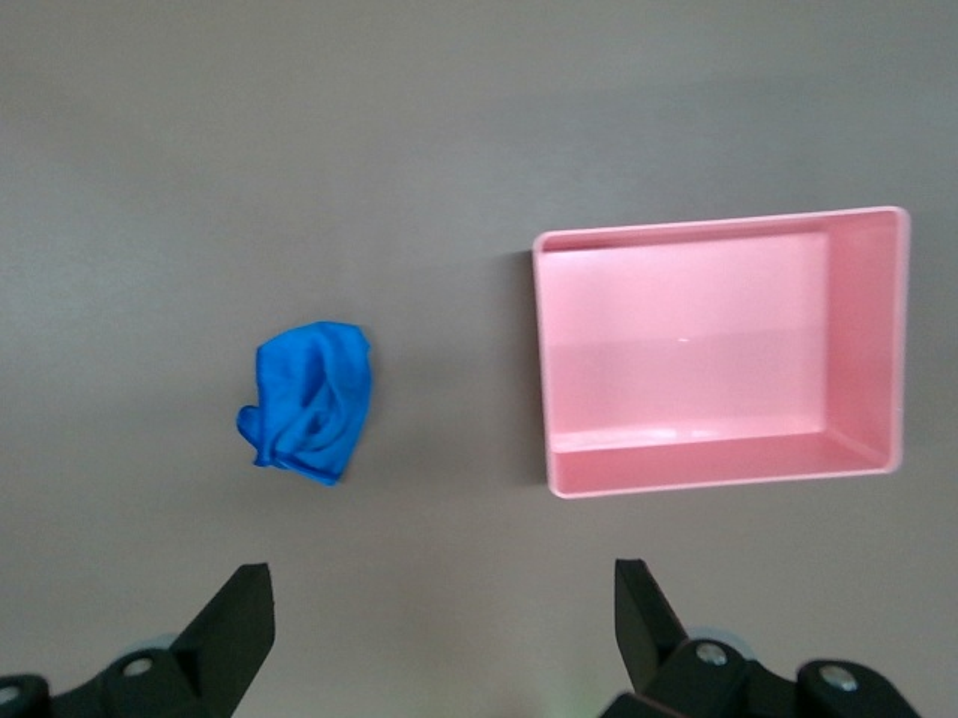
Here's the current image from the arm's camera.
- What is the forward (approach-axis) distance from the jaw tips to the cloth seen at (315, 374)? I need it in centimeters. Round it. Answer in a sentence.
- The cloth seen at (315, 374) lies ahead of the gripper tips, along the gripper axis, by 42 cm.
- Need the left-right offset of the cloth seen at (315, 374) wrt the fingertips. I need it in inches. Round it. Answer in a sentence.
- Compared with the fingertips, the cloth seen at (315, 374) sits off to the side by 6 in to the left.
